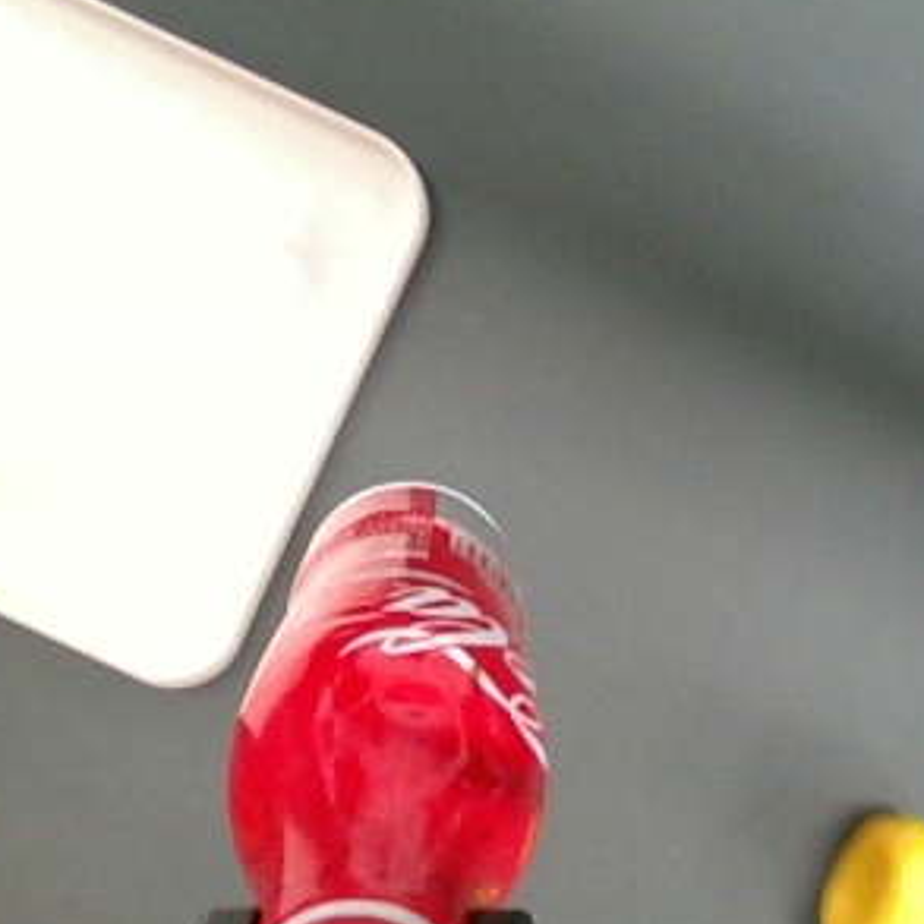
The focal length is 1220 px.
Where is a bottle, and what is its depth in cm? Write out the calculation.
Position in the image: (386, 812)
Edge pixels: (236, 853), (526, 858)
Size in pixels = sqrt((526 - 236)^2 + (858 - 853)^2) = 290 px
True size ≈ 4.0 cm
Distance from the camera = focal length * true size / size in pixels = 1220 * 4.0 / 290 = 16.8 cm
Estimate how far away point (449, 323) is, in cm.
55.1
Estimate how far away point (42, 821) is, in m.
0.591
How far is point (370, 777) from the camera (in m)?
0.160
